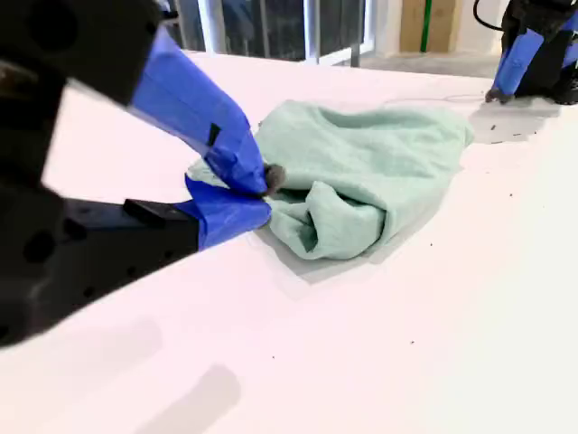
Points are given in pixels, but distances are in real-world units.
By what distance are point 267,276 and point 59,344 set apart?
3.43 inches

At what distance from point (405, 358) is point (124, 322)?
11.5 centimetres

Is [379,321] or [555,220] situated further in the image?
[555,220]

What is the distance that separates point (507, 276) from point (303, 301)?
0.328 ft

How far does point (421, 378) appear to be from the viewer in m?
0.141

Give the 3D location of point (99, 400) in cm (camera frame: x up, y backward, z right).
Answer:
(-7.1, -13.4, -7.0)

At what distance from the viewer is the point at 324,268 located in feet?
0.641

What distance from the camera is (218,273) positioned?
0.192m

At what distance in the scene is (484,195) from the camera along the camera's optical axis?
26.7 cm

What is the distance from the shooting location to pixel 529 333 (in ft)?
0.521

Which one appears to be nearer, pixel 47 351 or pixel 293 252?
pixel 47 351

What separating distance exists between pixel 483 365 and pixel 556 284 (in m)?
0.070

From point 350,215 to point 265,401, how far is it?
94mm

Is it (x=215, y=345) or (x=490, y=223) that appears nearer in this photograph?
(x=215, y=345)

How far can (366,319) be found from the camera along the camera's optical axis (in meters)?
0.165

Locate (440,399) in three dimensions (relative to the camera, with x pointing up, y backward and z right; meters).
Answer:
(-0.070, -0.133, 0.044)

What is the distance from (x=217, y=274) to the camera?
192 mm

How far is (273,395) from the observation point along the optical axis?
135 millimetres

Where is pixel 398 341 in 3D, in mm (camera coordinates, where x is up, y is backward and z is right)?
(-58, -155, 35)

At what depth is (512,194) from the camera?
0.882 feet

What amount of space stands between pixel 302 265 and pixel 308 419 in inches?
3.26
